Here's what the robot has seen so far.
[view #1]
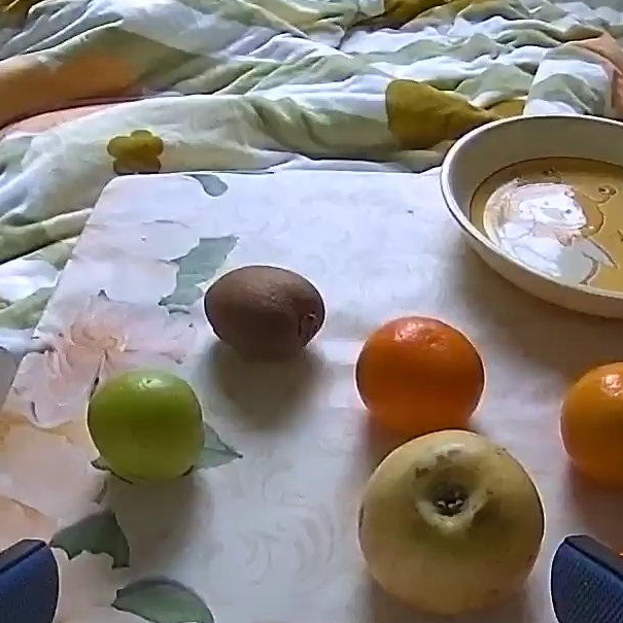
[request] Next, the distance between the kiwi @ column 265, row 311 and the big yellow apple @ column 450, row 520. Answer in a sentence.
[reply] The distance of the kiwi @ column 265, row 311 from the big yellow apple @ column 450, row 520 is about 5.9 inches.
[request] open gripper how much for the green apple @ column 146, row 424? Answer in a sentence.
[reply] The physical width of the green apple @ column 146, row 424 comes out to 2.0 inches.
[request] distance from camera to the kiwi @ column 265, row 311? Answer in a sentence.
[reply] From the viewpoint of this photo, the kiwi @ column 265, row 311 is 14.5 inches away.
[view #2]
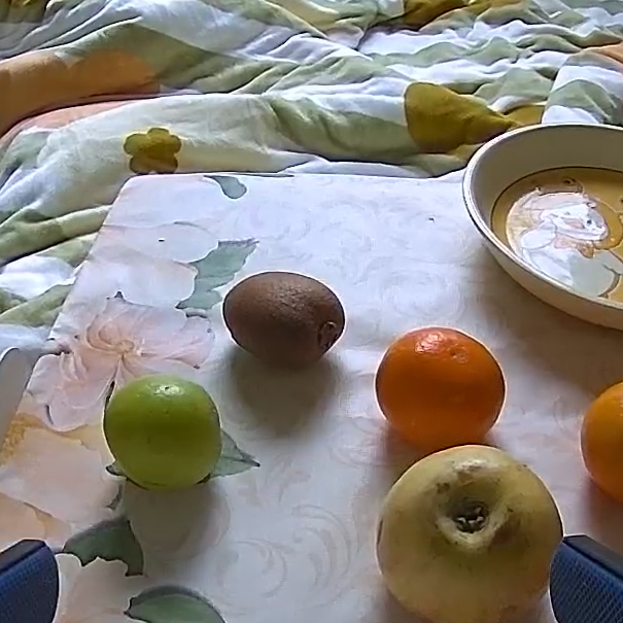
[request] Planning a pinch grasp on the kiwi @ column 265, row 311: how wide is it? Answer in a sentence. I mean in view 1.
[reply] From the image, the width of the kiwi @ column 265, row 311 is estimated at 2.4 inches.
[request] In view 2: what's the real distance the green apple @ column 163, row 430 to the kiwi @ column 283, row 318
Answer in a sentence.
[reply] From the green apple @ column 163, row 430 to the kiwi @ column 283, row 318 it is 3.4 inches.
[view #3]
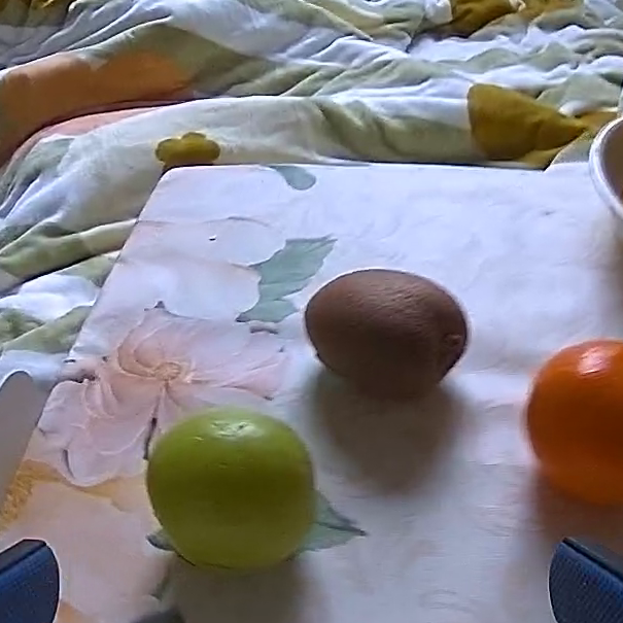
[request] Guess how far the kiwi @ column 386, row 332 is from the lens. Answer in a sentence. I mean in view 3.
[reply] The distance between the camera and the kiwi @ column 386, row 332 comes out to 10.5 inches.
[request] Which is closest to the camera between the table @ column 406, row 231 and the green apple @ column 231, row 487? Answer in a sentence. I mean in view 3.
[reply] Of the table @ column 406, row 231 and the green apple @ column 231, row 487, the lower depth value goes to the green apple.
